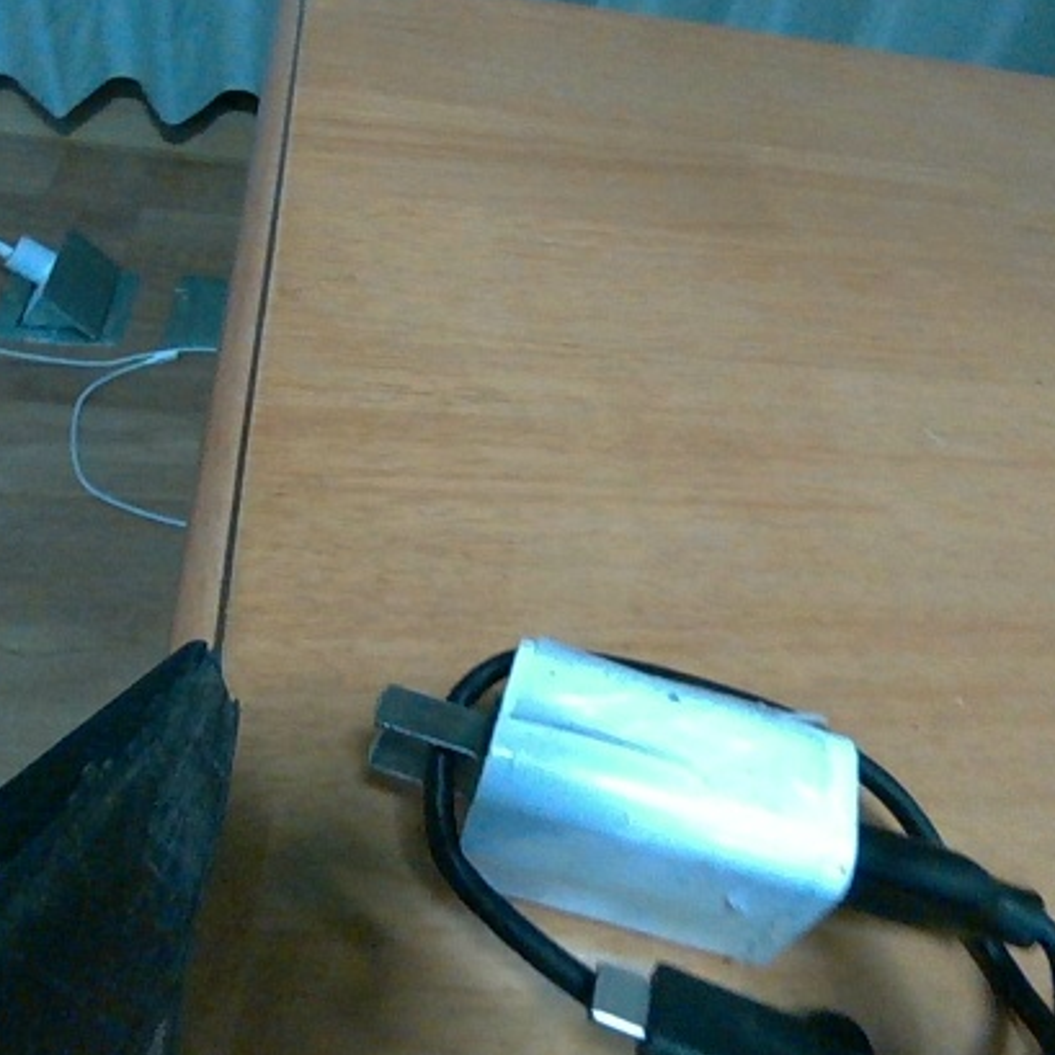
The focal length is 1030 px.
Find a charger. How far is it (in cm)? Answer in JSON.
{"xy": [656, 800], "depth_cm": 12.9}
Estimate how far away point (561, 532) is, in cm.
20.7
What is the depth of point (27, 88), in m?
1.227
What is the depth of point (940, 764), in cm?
18.3
